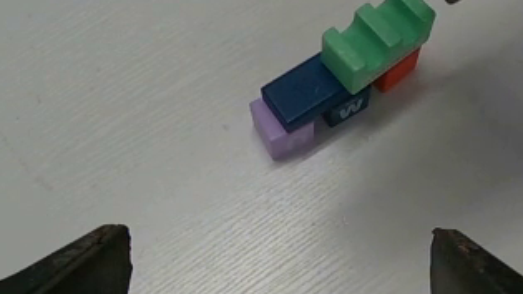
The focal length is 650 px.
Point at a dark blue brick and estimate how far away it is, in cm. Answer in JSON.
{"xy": [306, 92], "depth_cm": 37.9}
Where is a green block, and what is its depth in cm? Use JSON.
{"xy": [387, 30], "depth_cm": 35.8}
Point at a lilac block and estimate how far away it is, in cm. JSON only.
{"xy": [281, 142], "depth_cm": 39.2}
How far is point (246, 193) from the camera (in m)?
0.406
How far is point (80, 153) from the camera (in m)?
0.417
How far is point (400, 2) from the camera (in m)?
0.366
